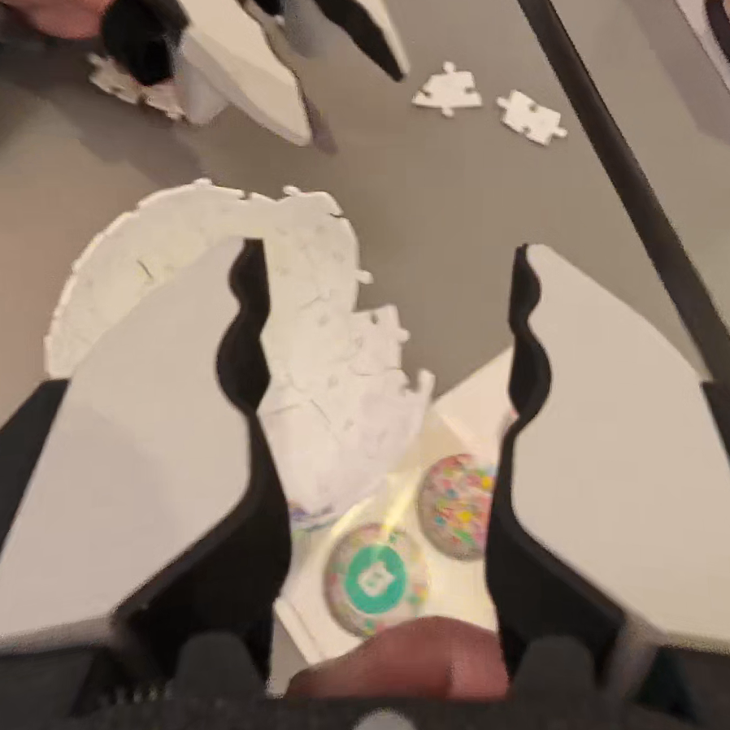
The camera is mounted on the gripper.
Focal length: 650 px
Of the two, the spot at pixel 195,525 and the spot at pixel 413,2, which is closest to the camera?
Answer: the spot at pixel 195,525
Camera distance of the spot at pixel 540,328?
Answer: roughly 10 centimetres
I need the actual distance from the spot at pixel 413,2 to the spot at pixel 540,328, not the on-screen one.
Answer: roughly 35 centimetres
